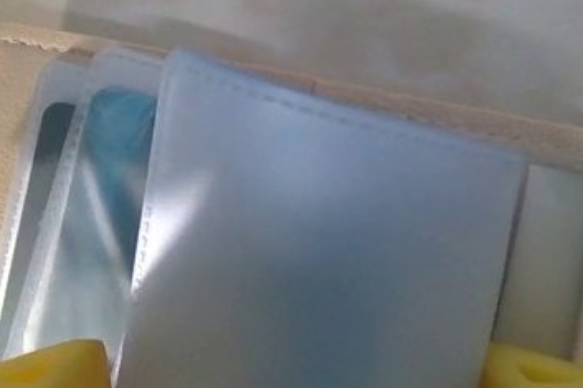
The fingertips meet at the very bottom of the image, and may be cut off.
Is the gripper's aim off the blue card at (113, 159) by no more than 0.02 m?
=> no
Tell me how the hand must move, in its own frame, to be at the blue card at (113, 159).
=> left by 0.026 m; up by 0.025 m; forward by 0.018 m
